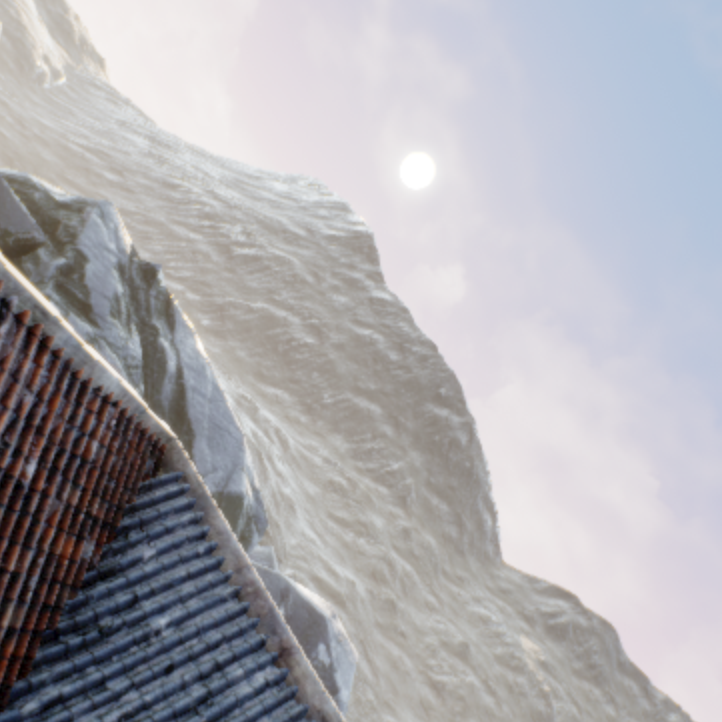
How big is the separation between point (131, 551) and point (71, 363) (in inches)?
85.5

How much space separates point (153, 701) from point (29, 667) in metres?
1.10

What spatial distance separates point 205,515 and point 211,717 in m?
2.12

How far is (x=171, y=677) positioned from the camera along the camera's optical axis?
18.2 feet

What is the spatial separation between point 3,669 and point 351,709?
136 ft

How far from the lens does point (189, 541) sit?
21.6 feet

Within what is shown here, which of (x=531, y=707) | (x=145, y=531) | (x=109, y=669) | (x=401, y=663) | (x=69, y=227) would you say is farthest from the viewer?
(x=531, y=707)

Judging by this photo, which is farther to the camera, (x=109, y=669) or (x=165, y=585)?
(x=165, y=585)

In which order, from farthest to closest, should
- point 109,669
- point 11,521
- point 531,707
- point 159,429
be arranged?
point 531,707, point 159,429, point 109,669, point 11,521

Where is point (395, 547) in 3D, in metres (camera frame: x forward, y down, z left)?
(77.75, 23.05, -3.72)

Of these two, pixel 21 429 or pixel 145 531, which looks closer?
pixel 21 429

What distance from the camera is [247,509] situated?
2426 cm

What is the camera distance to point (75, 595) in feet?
18.4

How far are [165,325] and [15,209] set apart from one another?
606 centimetres

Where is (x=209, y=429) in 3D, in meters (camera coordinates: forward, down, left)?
(22.50, 2.51, 5.59)

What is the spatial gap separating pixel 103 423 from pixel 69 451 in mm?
479

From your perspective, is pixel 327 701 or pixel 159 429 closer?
pixel 327 701

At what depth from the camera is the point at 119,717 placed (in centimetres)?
506

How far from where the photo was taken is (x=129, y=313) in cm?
2105

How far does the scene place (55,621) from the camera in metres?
5.32

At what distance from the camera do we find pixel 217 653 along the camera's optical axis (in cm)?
591

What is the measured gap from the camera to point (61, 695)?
4.95 m

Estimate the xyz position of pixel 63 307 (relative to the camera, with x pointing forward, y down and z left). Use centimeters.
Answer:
(1852, -158, 902)
